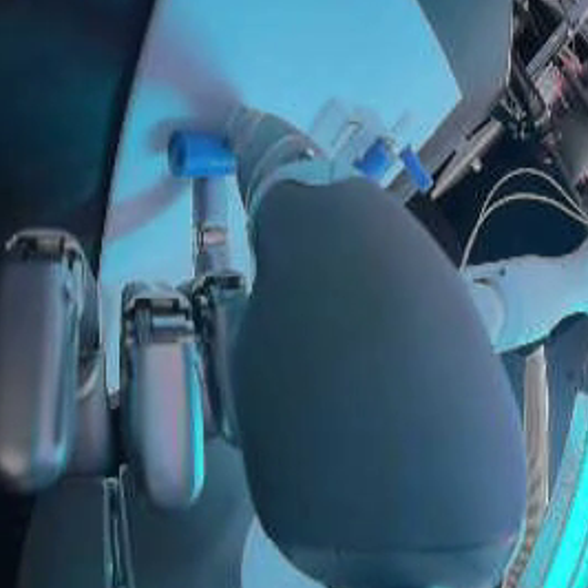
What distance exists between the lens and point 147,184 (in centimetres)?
11.1

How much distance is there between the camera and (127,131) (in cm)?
8.6

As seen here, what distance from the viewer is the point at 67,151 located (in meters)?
0.077

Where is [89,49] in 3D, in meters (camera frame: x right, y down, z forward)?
(-0.056, -0.053, 0.058)

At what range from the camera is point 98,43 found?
58mm

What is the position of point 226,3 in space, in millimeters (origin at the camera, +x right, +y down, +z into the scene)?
(-20, -72, 73)

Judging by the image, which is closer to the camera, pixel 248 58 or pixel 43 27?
pixel 43 27

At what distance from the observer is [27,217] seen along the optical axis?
82 millimetres

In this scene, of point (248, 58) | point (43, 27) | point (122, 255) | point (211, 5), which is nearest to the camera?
point (43, 27)

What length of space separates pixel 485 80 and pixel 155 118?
1.553 feet

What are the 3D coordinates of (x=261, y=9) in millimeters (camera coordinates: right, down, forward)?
(-10, -77, 82)

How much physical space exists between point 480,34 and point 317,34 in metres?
0.233

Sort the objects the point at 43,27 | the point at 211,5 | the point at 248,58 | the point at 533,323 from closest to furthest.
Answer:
the point at 43,27
the point at 211,5
the point at 248,58
the point at 533,323

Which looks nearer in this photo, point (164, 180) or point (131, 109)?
point (131, 109)

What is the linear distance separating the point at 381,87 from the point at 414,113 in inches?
3.85

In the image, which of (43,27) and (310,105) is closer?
(43,27)

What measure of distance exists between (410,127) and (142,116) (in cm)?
26.6

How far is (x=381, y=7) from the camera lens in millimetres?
115

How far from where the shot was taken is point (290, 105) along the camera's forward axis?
0.133 metres

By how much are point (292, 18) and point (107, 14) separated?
2.65 inches

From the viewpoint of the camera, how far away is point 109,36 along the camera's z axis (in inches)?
2.33

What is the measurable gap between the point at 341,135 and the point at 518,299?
0.391 meters

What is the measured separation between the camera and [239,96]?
0.355ft
